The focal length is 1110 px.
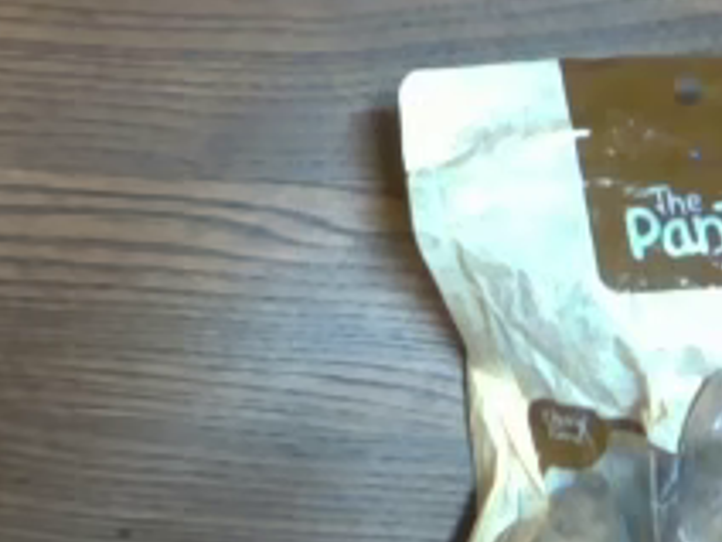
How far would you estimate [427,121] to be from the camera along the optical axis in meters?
0.30

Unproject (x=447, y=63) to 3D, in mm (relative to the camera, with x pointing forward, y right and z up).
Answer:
(341, 25, 63)

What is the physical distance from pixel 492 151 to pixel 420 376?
72 mm

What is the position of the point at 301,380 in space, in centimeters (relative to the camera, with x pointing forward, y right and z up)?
(32.7, -1.9, -3.2)

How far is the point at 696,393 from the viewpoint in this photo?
11.64 inches

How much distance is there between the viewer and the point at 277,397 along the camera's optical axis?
326mm

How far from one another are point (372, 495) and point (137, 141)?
12.5 centimetres

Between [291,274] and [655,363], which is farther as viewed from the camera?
[291,274]

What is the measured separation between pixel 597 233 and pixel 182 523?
0.462 feet

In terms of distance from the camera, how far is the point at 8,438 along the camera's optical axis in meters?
0.31

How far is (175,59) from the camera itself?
1.083ft

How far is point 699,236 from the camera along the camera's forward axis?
29.4 cm

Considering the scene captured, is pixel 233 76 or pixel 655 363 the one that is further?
pixel 233 76

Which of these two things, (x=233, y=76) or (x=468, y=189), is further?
(x=233, y=76)

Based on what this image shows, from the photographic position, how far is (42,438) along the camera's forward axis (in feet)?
1.03

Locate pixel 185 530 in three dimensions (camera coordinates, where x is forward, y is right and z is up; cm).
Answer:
(31.9, -5.2, -7.5)

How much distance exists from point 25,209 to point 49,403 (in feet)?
0.19

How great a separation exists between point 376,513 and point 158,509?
0.06 meters

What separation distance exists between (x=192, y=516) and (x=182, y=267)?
7.2 centimetres

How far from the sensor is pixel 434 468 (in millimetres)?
330

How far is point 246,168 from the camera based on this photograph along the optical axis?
1.083 ft
